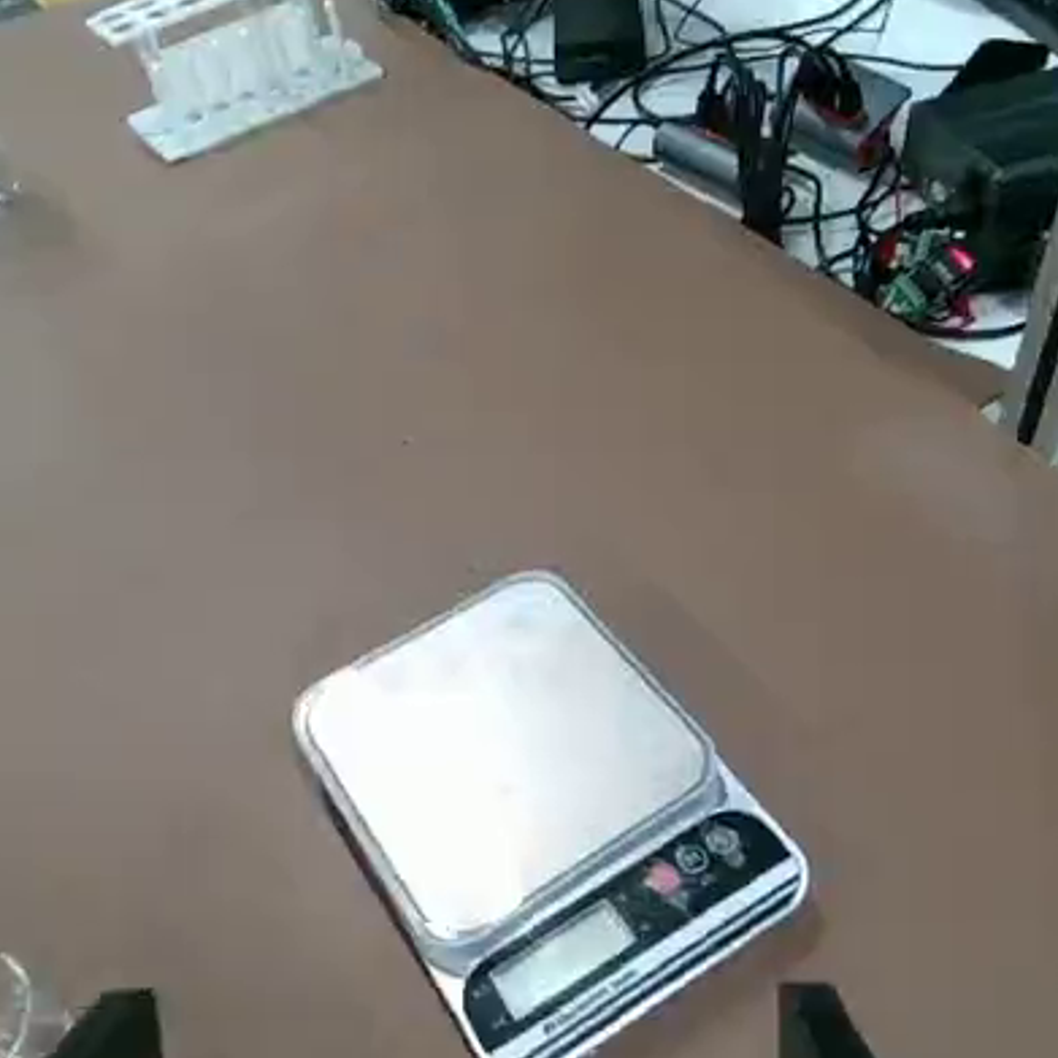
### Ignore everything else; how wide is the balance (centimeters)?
14.3 cm.

